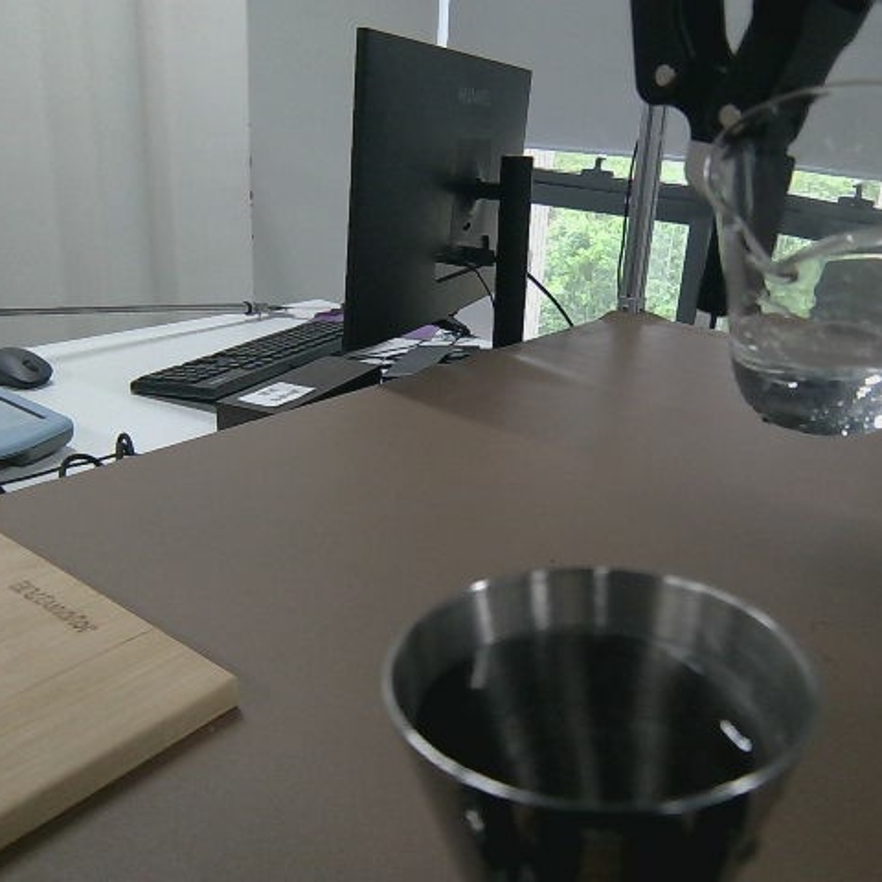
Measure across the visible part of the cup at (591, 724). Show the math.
Physical span: about 4.6 cm
Opposite edges: (395, 724), (811, 724)
Apparent span = 811 - 395 = 416 px
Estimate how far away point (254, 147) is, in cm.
222.8
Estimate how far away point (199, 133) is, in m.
2.286
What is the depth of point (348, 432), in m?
0.772
